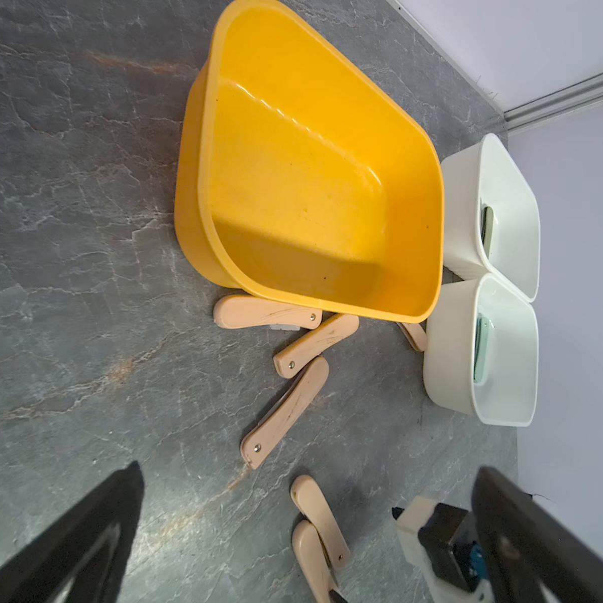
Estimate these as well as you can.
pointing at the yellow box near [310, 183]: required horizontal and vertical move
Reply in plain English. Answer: That's 13 mm right and 37 mm up.
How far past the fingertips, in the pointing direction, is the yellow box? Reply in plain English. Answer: About 249 mm, forward only.
